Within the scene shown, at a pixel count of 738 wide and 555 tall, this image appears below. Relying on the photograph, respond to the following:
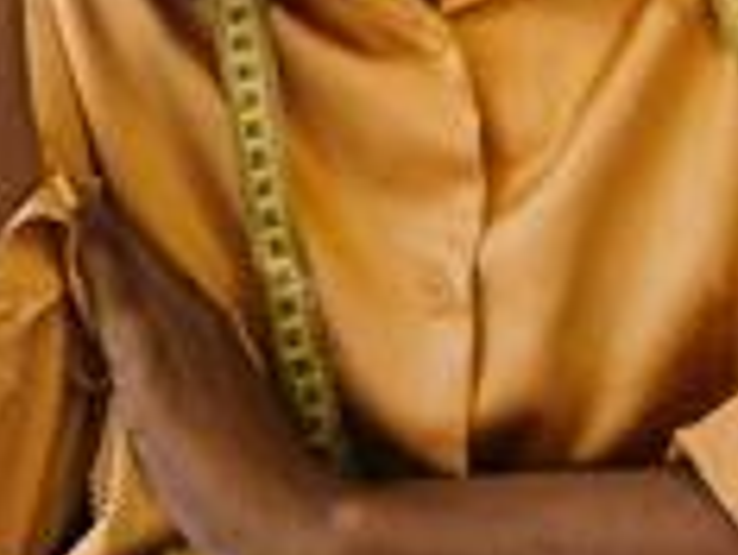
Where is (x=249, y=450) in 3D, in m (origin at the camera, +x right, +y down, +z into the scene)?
(-0.05, 0.07, 0.84)

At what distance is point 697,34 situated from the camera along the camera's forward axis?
0.93 meters

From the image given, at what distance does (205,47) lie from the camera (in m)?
0.96

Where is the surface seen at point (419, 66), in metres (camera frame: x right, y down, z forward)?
(0.02, -0.10, 0.94)

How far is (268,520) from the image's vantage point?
0.82 meters

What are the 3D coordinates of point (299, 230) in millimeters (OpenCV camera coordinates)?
(-32, -21, 940)

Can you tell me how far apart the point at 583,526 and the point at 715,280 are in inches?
6.8

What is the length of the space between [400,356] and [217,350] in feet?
0.28

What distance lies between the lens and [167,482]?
0.86 m

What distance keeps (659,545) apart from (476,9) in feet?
0.95

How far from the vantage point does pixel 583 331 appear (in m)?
0.92

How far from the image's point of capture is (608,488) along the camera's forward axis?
0.79 metres

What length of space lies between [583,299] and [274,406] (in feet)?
0.48

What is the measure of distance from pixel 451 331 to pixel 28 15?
251 millimetres

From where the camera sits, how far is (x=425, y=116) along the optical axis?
0.94m

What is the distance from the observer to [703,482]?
0.79m

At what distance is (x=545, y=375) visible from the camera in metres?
0.91

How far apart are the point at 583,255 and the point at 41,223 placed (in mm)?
238
